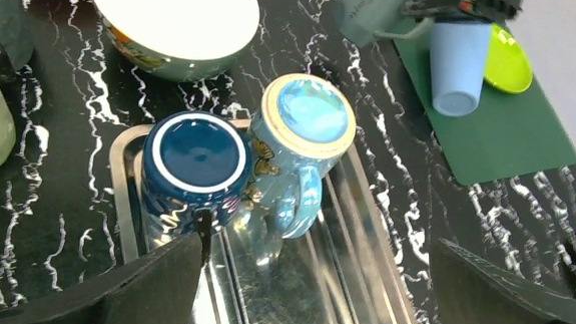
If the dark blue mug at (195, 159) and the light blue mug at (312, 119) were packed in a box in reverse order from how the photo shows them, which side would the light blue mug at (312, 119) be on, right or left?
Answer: Left.
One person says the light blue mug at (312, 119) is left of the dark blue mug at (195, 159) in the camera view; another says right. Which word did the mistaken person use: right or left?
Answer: Left.
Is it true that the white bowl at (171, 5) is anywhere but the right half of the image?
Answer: Yes.
